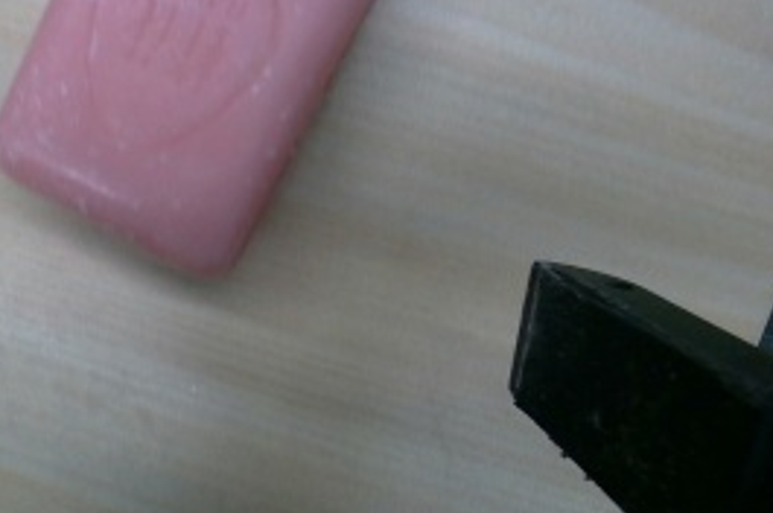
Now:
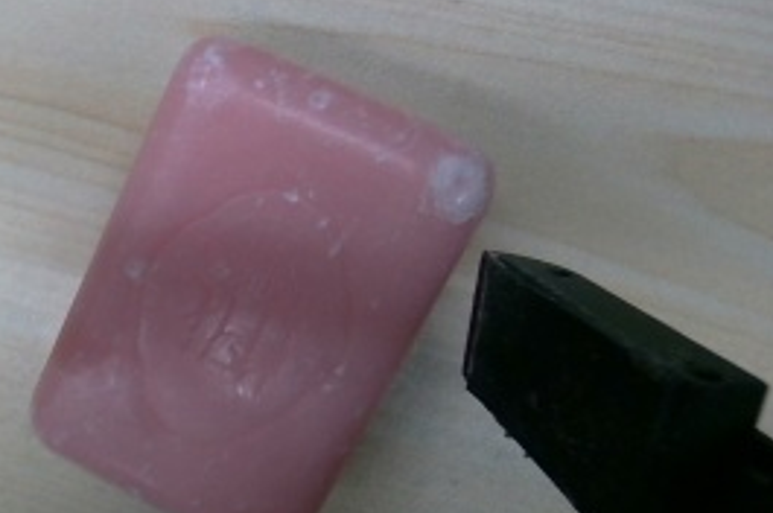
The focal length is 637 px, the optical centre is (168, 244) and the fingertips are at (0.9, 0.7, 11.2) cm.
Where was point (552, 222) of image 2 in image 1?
[466, 0]
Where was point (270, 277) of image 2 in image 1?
out of view
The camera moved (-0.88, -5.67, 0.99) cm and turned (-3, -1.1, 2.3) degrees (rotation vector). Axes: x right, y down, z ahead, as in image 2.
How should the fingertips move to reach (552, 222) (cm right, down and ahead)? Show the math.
Same point in image 1: (466, 0)
Lens distortion: small
Corrected for the turn = (466, 0) rotated by (3, 1.1, -2.3) degrees = (477, -54)
Shift in y = -54 - 222 = -276 px
Pixels from centre = -54 - 244 = -298 px
Depth = (focal length * move down - pixels from centre * move ahead) / shift = (637 * (-5.67) - (-298) * 0.99) / (-276) = (-3611.79 - (-295.02)) / (-276) = -3316.77 / (-276) = 12.0 cm
Right of the camera = (x - centre x) * depth / focal length = (552 - 168) * 12.0 / 637 = 7.2 cm
Down from the camera = (y - centre y) * depth / focal length = (222 - 244) * 12.0 / 637 = -0.4 cm
From the fingertips = (right, down, depth) - fingertips = (7.2, -0.4, 12.0) - (0.9, 0.7, 11.2) = (6.3, -1.1, 0.8) cm
If I closed now, would that point be between the fingertips? no
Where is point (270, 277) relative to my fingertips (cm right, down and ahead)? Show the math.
Same point in image 1: out of view, so can't triangulate
Estimated depth ≈ 9.9 cm
Right of the camera = (x - centre x) * depth / focal length = (270 - 168) * 9.9 / 637 = 1.6 cm
Down from the camera = (y - centre y) * depth / focal length = (277 - 244) * 9.9 / 637 = 0.5 cm
From the fingertips = (right, down, depth) - fingertips = (1.6, 0.5, 9.9) - (0.9, 0.7, 11.2) = (0.7, -0.2, -1.3) cm
If I closed now, would that point be between the fingertips? yes
